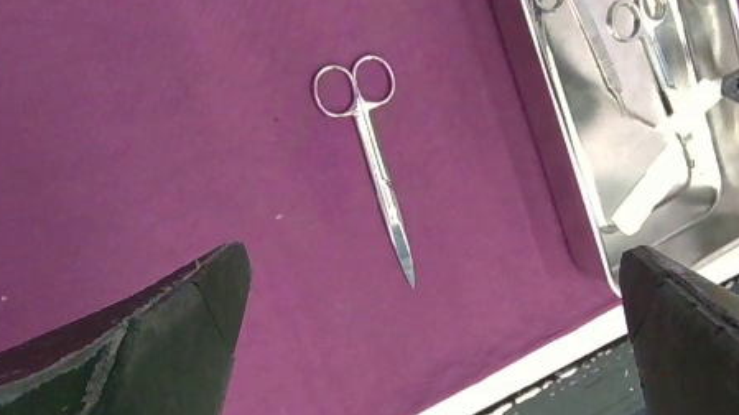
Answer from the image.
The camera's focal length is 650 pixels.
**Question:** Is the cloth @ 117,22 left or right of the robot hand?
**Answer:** Left

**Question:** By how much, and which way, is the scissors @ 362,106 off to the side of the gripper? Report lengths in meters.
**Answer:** 0.042 m left

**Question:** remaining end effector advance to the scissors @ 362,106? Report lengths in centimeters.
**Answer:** 18.8 cm

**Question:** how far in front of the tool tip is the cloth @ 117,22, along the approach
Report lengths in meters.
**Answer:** 0.180 m

